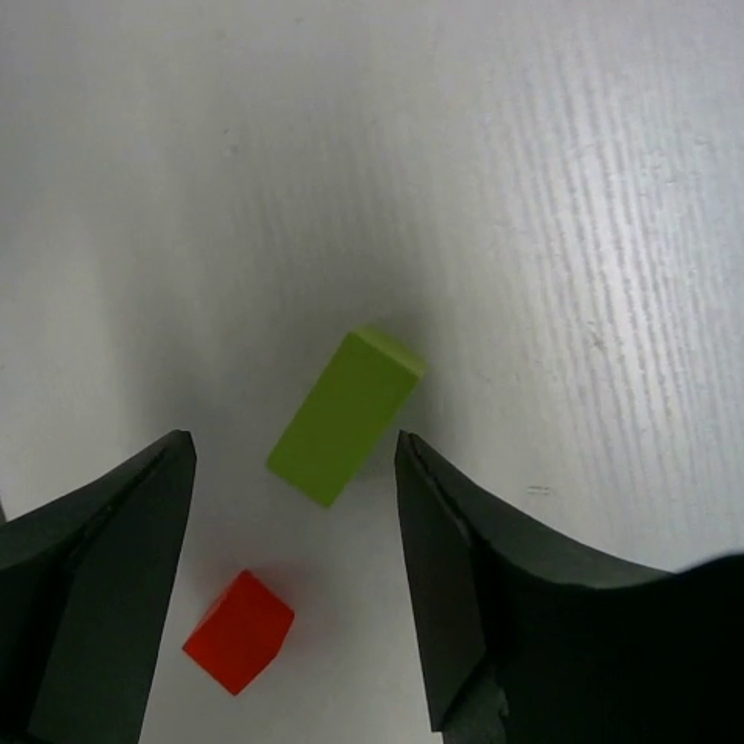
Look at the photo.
From the camera's view, can you rule out the red cube seen at (234, 642) being to the right of the lime-green bottom block seen at (372, 372)?

yes

Numbering the items starting from the image's right edge, which gets number 1, the lime-green bottom block seen at (372, 372) or the red cube seen at (234, 642)?

the lime-green bottom block

